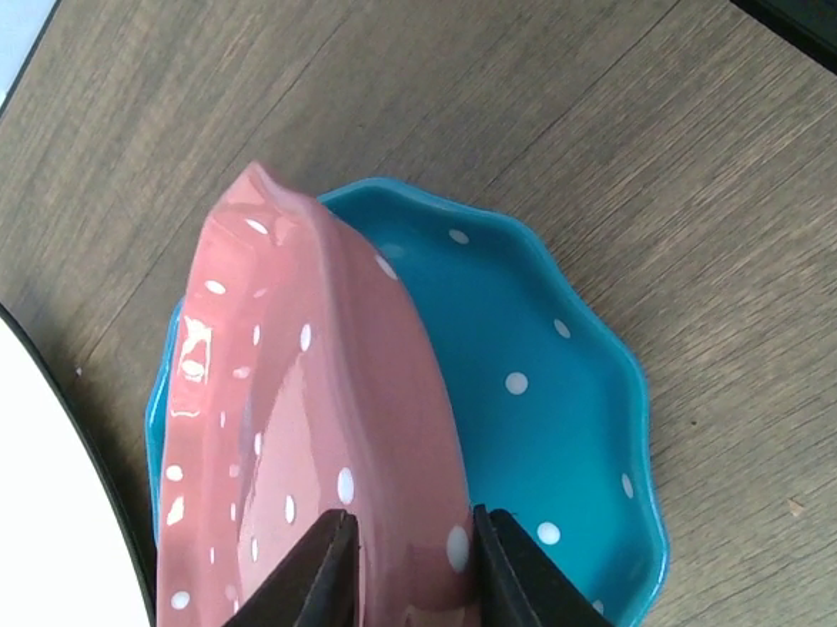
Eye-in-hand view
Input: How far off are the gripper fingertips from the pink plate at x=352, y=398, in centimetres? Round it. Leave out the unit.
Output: 3
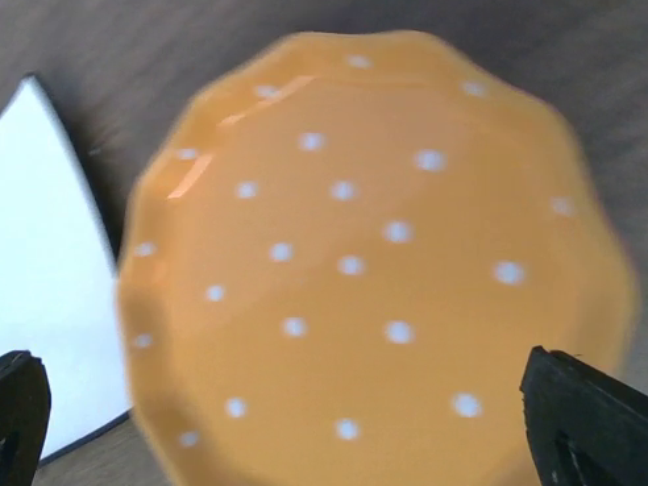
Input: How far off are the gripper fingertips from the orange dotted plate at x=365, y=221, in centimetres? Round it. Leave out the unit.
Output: 10
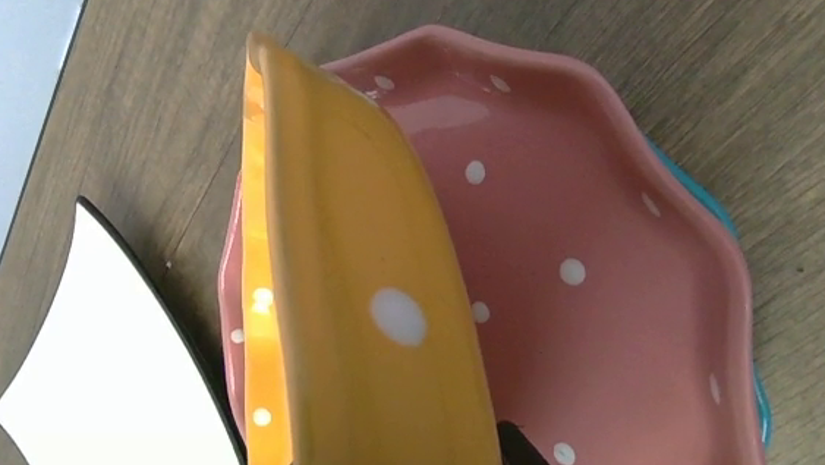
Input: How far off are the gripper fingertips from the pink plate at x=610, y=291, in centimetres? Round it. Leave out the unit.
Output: 8
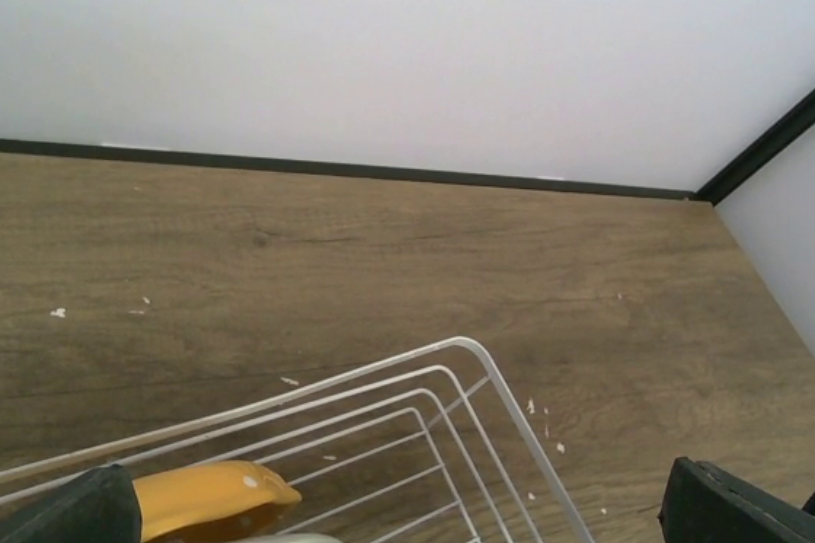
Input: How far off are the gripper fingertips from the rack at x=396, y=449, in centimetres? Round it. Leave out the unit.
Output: 39
